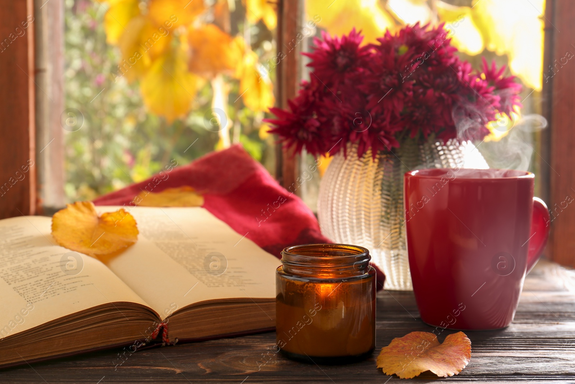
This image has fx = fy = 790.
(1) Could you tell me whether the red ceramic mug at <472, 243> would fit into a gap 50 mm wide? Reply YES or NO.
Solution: NO.
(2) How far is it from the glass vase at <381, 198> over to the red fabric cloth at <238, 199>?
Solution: They're about 159 mm apart.
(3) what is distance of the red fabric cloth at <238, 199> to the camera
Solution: I'd estimate 731 mm.
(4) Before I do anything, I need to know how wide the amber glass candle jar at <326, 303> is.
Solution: Around 63 mm across.
